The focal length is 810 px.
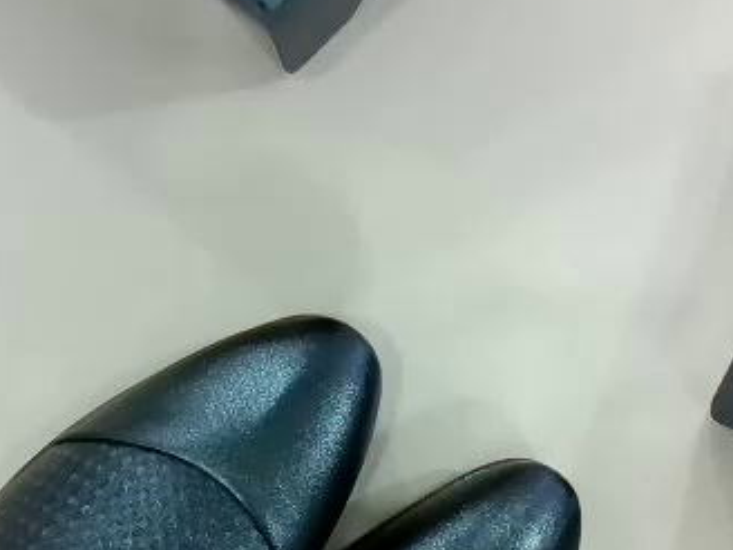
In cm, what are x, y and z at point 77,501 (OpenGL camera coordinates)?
(-7.6, -5.8, -19.7)

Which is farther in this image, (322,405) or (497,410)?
(497,410)

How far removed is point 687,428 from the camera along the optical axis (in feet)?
0.934

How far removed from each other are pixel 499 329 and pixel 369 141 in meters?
0.081

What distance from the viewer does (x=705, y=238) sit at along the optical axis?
12.12 inches

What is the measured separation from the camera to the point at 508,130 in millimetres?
302

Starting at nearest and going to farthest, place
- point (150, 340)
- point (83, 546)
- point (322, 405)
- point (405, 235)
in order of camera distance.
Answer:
point (83, 546) < point (322, 405) < point (150, 340) < point (405, 235)

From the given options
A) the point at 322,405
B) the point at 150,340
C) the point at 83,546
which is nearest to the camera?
the point at 83,546

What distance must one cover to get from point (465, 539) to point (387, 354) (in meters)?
0.074

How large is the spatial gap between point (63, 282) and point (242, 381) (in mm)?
79

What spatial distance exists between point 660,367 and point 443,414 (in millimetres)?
87

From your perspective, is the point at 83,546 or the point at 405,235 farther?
the point at 405,235

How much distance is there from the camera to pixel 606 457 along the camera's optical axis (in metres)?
0.275

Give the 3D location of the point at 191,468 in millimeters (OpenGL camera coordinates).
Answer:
(-46, -50, -205)

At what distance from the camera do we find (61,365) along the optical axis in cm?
24.9

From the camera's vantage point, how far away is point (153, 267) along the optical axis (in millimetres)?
263

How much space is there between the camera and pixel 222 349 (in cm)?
23.3

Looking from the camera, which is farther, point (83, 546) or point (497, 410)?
point (497, 410)

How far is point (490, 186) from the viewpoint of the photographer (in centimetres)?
29.4

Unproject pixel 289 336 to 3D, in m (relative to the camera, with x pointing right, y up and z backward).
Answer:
(-0.022, -0.018, -0.234)

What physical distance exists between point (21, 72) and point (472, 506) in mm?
216

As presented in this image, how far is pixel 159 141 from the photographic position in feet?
0.902

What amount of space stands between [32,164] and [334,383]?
13.3cm
